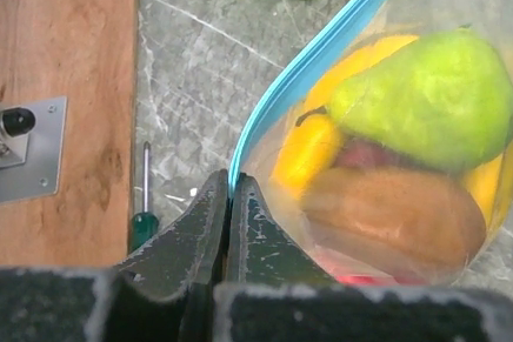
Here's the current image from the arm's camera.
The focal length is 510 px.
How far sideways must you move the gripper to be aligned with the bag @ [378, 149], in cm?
right: 6.1 centimetres
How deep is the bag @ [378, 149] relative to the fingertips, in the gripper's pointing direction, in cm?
5.9 centimetres
